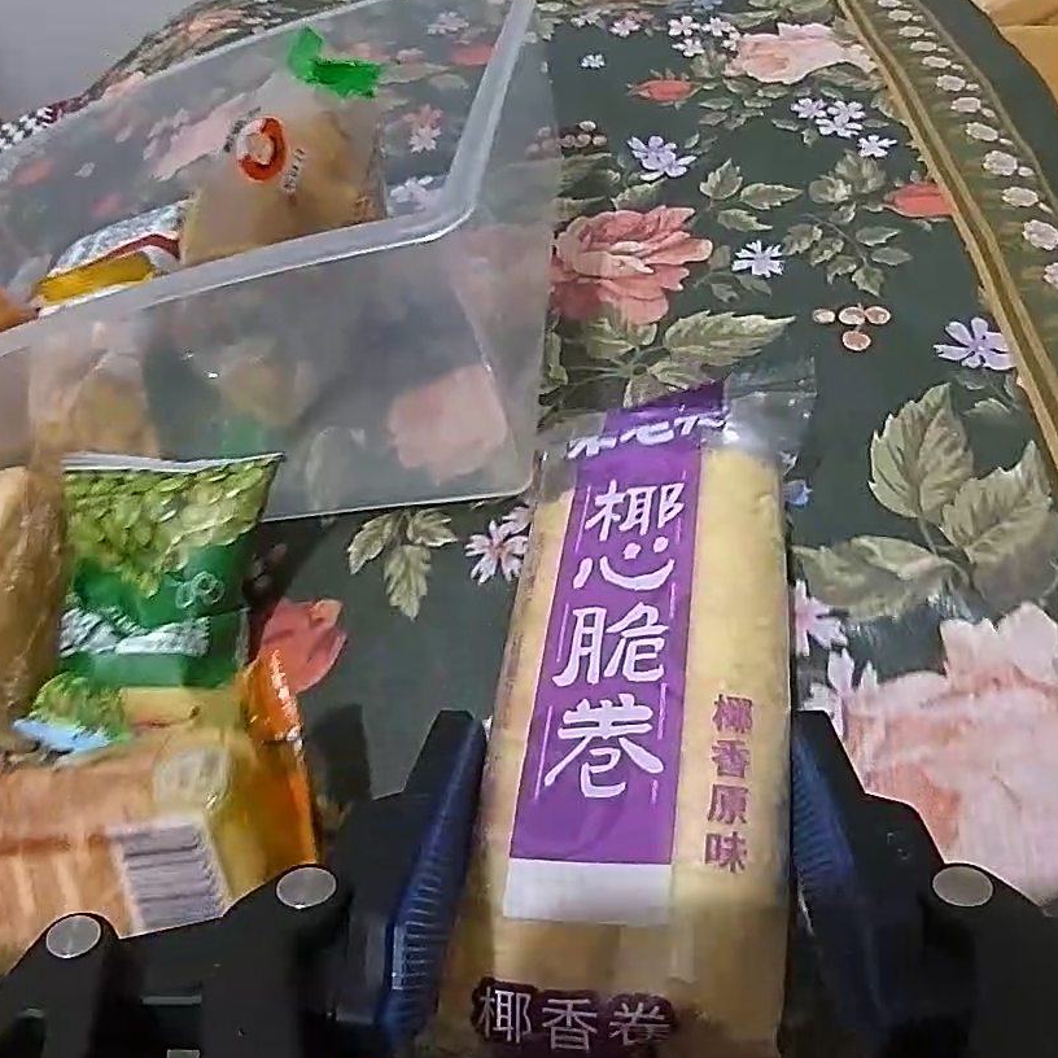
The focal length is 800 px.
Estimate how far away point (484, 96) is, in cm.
13.5
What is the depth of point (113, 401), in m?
0.136
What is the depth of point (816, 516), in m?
0.151
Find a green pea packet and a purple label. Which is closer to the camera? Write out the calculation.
Green pea packet: pixel (154, 533), depth ≈ 14.3 cm
Purple label: pixel (608, 703), depth ≈ 10.7 cm
Compare the depths: 10.7 < 14.3
Answer: purple label
